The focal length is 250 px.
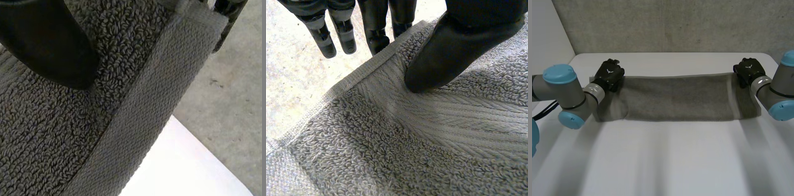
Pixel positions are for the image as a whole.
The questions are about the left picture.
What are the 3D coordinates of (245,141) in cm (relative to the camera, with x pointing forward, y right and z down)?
(50.8, 22.8, 8.8)

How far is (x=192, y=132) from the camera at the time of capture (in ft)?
1.756

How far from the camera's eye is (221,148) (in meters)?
0.524

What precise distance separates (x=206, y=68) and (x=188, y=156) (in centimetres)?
17.8

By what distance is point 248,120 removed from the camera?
19.65 inches

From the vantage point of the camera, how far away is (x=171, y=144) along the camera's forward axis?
1.442 feet

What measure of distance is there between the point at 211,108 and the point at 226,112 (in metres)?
0.030

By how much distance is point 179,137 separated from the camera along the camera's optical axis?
1.566 feet

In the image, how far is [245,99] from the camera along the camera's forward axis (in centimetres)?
49.3

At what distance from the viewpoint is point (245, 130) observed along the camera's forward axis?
1.654 ft

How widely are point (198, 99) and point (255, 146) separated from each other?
0.475ft

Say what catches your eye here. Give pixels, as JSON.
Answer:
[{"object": "terry", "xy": [8, 166]}]

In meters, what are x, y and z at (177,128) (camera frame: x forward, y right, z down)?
(0.500, 0.091, 0.061)

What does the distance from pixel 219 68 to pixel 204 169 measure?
19.4 centimetres

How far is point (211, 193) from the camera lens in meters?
0.405
